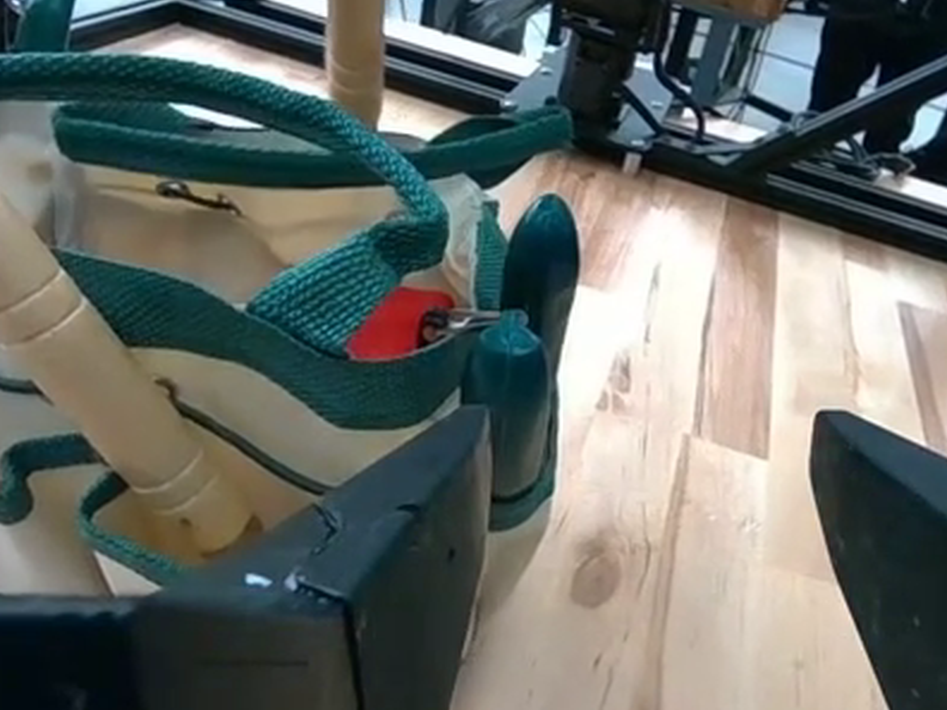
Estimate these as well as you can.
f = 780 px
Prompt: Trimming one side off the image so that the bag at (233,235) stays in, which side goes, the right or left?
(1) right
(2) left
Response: 1

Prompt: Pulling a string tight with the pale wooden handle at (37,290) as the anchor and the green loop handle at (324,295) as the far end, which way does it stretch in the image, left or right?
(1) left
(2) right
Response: 2

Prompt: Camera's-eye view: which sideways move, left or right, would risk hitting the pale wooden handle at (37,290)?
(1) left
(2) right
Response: 1

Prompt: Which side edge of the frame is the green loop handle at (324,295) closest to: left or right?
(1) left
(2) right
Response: 1

